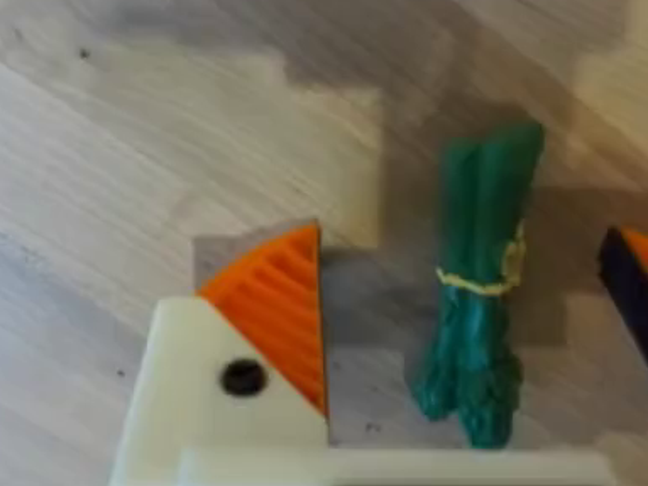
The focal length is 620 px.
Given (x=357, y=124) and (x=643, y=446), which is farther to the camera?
(x=643, y=446)

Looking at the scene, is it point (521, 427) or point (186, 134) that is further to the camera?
point (521, 427)

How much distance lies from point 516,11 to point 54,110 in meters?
0.142

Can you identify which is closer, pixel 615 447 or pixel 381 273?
pixel 381 273

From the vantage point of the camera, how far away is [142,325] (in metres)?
0.206

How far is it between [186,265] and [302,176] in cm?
4.7

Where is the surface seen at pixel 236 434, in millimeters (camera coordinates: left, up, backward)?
(15, -33, -106)

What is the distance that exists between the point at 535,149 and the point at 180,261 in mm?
114

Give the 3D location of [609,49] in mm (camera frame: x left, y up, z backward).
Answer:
(-86, 58, -186)

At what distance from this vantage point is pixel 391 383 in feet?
0.701

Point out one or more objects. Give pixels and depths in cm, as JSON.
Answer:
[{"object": "vegetable", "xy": [476, 342], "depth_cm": 18.6}]

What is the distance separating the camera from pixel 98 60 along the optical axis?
0.183 m

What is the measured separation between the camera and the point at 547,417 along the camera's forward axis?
0.219 m

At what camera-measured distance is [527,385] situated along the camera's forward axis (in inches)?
8.46

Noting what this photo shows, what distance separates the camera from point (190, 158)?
0.191 m

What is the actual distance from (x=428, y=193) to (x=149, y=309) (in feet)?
0.325

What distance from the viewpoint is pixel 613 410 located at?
0.717ft

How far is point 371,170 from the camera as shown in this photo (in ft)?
0.634
